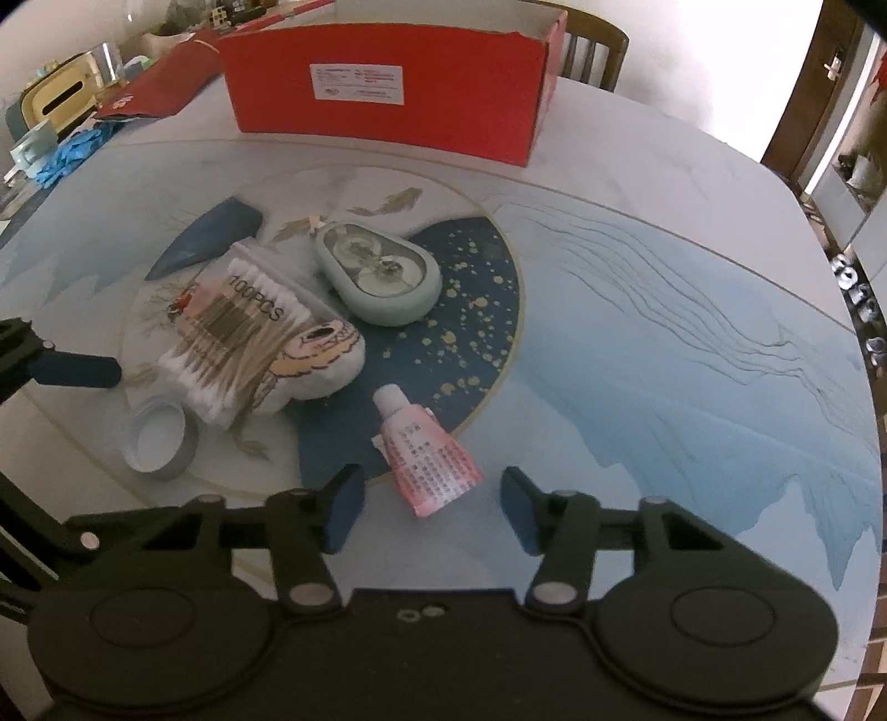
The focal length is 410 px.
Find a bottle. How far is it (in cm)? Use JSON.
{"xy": [432, 469], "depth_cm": 13.3}
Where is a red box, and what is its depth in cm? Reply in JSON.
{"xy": [472, 89], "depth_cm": 23.5}
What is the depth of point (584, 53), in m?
0.778
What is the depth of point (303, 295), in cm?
20.6
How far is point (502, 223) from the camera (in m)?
0.249
